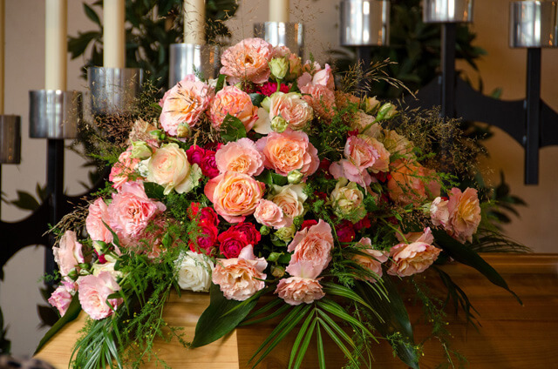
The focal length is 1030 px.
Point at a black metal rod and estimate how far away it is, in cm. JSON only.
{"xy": [532, 116], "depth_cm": 185.6}
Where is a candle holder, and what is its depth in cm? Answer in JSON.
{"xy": [113, 90], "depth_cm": 151.0}
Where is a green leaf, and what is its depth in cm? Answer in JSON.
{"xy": [470, 259], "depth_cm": 134.0}
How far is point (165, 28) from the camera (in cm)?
243.7
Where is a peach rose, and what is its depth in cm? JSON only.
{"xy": [289, 152], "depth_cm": 121.2}
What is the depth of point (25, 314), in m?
2.380
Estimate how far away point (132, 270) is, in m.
1.212
